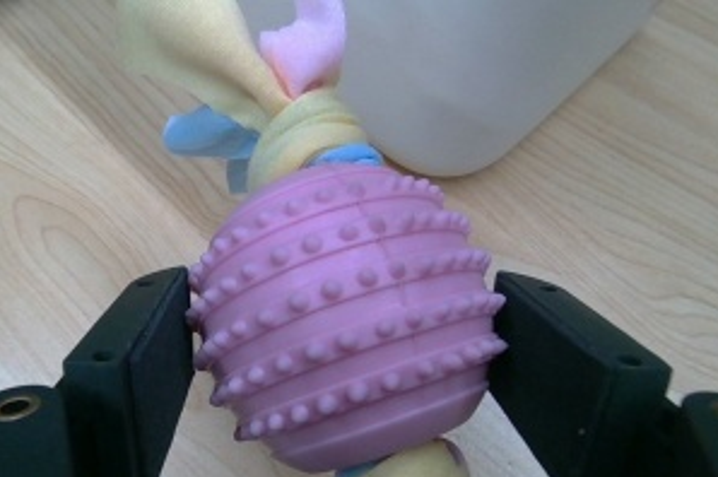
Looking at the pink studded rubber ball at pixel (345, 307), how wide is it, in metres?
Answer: The pink studded rubber ball at pixel (345, 307): about 0.052 m.
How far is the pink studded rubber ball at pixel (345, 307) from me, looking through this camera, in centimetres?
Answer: That's 7.8 cm.
